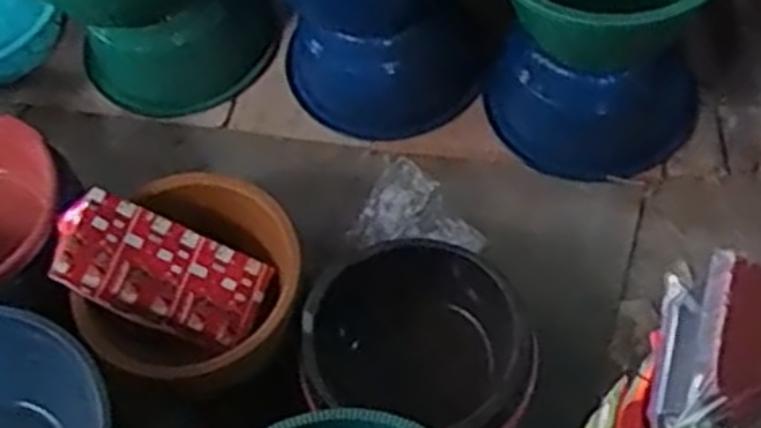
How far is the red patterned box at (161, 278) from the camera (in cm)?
138.9
